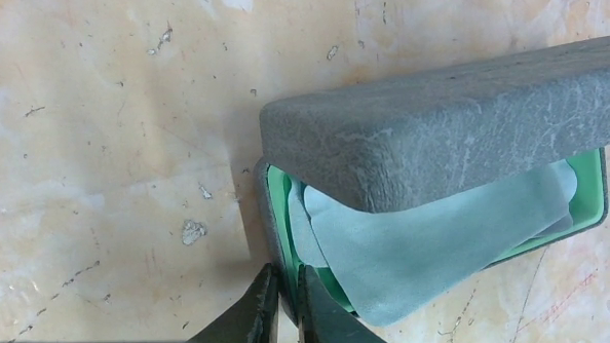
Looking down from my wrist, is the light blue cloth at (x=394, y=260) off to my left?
Nope.
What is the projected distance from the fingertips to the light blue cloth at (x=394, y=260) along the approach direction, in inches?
About 0.4 in along the axis.
